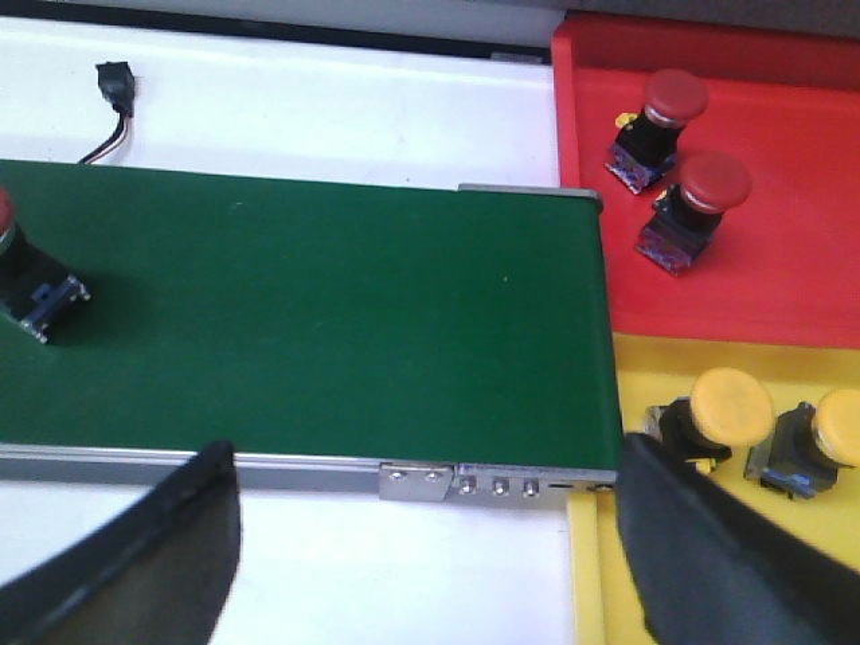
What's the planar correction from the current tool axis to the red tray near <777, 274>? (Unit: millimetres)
To line the gripper up with the red tray near <777, 274> in its own frame, it should move 215 millimetres to the right and 57 millimetres down.
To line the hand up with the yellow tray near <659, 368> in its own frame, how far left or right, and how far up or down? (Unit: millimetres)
To center the yellow tray near <659, 368> on the tool axis, the gripper moves 129 millimetres to the right and 96 millimetres down.
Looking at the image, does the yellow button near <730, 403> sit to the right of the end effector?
Yes.
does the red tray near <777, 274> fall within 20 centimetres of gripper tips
No.
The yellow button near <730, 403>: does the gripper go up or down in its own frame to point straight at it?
In the gripper's frame, pointing straight at the yellow button near <730, 403> requires the gripper to move down.
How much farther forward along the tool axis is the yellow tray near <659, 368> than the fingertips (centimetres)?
Only counting the approach direction, the yellow tray near <659, 368> is forward of the fingertip plane by 24.8 centimetres.
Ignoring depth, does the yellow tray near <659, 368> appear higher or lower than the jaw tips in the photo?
The yellow tray near <659, 368> is higher in the photo.
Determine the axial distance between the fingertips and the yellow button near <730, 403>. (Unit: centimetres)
Ignoring sideways offset, the yellow button near <730, 403> is ahead of the fingertips along the approach axis by 16.8 centimetres.
